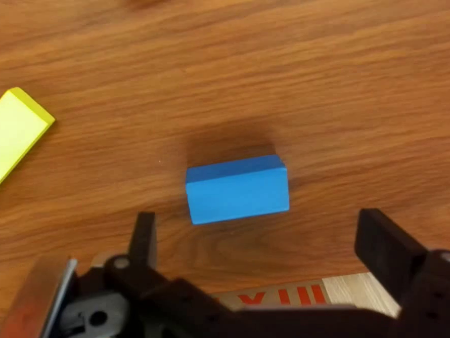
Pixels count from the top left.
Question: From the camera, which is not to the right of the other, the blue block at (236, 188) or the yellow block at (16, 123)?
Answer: The yellow block

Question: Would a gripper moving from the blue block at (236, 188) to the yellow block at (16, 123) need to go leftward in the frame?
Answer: Yes

